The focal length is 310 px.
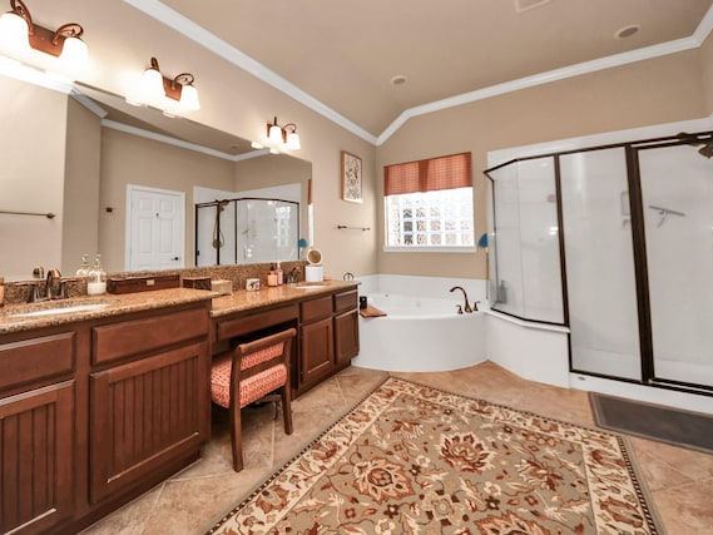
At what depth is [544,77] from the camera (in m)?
3.31

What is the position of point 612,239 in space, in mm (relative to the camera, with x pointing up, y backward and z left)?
(258, -3022, -2386)

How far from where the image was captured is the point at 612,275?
3.05m

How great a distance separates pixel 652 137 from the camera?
2.93 meters

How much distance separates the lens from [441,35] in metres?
2.68

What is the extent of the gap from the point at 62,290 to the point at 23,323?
25.2 inches

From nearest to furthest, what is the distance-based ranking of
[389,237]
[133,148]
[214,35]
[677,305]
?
[133,148]
[214,35]
[677,305]
[389,237]

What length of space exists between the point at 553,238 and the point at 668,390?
1412 mm

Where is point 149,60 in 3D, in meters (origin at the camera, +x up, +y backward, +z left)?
(1.32, -1.89, 1.33)

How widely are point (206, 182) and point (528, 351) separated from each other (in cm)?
300

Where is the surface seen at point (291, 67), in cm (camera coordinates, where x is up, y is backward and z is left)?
(178, -270, 59)

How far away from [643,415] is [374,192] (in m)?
3.39

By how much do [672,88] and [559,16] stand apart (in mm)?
1296

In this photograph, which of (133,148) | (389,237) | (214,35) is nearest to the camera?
(133,148)

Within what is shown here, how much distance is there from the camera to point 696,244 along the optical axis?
279 centimetres

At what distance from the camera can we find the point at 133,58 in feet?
5.93

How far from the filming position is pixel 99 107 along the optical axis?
5.44 ft

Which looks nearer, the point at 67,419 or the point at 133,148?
the point at 67,419

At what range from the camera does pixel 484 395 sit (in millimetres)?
2458

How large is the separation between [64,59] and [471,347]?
3.57 meters

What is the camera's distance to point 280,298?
2021 mm

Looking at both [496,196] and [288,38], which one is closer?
[288,38]
